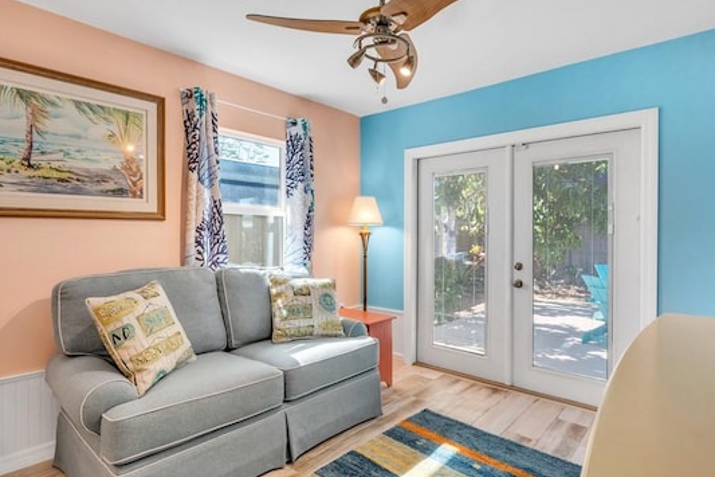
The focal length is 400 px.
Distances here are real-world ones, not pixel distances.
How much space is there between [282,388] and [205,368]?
405mm

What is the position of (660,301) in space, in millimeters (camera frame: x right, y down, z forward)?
(1919, 399, 2533)

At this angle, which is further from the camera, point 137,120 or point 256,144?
point 256,144

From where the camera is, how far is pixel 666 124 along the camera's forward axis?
250 centimetres

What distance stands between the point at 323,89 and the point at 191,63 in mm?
1044

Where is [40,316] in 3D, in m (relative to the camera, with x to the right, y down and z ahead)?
(-1.75, 0.43, 2.23)

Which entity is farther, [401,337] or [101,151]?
[401,337]

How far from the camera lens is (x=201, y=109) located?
281cm

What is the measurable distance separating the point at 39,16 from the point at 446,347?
364cm

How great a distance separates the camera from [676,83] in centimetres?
246

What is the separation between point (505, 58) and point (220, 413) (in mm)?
2780

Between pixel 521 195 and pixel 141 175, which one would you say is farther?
pixel 521 195

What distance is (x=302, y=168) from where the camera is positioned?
3.47 metres

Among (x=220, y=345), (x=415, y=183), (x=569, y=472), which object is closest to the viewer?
(x=569, y=472)

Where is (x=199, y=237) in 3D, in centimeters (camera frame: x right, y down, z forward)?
(-110, -1, 280)

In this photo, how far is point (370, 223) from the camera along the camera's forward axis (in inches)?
142

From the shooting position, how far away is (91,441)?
5.62ft

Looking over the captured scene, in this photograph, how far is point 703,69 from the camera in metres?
2.37

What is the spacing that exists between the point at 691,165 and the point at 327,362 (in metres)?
2.48

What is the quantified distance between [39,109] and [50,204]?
520 millimetres

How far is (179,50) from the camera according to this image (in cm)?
269

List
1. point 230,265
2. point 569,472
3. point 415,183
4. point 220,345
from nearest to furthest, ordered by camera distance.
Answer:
point 569,472
point 220,345
point 230,265
point 415,183

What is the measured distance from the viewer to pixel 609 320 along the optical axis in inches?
110
